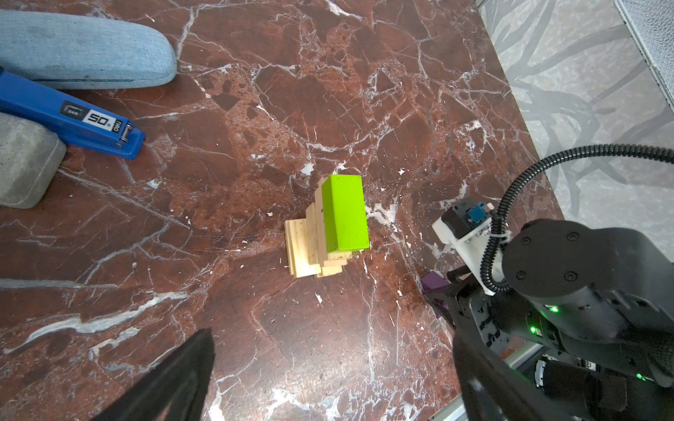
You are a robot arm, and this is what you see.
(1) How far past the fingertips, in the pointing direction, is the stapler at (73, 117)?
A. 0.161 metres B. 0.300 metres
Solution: A.
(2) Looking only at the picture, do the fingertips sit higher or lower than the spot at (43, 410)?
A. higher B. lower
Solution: A.
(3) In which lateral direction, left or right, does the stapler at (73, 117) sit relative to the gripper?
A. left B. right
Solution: A.
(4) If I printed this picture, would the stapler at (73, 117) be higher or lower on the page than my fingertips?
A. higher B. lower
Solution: A.
